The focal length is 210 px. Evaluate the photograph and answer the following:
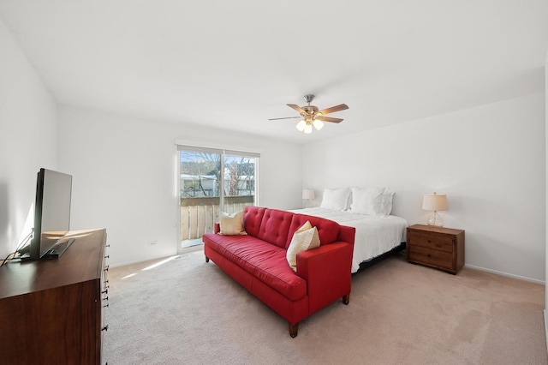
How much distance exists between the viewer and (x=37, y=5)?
134 cm

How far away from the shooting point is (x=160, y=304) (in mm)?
2279

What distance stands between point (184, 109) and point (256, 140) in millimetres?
1980

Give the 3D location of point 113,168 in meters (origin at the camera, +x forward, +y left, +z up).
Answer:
(3.28, 2.46, 0.22)

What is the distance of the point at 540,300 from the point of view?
2.29 metres

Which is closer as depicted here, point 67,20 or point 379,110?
point 67,20

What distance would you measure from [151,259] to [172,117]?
236 cm

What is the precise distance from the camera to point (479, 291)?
2496 millimetres

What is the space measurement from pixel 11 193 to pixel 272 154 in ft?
13.6

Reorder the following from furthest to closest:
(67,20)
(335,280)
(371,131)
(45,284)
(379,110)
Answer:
(371,131), (379,110), (335,280), (67,20), (45,284)

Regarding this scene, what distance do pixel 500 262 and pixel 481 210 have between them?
0.73 metres

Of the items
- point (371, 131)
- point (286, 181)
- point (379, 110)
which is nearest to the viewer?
point (379, 110)

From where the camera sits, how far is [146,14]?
4.65 feet

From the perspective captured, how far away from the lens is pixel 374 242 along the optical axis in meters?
2.95

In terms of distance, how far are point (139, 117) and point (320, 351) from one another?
12.8 ft

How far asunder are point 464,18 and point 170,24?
2.03m

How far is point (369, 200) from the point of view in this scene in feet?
12.9

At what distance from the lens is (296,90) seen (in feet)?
8.24

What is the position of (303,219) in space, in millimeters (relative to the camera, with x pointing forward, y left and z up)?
(2617, -361, -456)

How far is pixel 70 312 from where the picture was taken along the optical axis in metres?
0.98

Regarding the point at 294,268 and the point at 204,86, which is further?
the point at 204,86

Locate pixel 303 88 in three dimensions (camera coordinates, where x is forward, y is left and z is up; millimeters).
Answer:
(2467, -341, 1081)

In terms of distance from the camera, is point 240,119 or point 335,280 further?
point 240,119
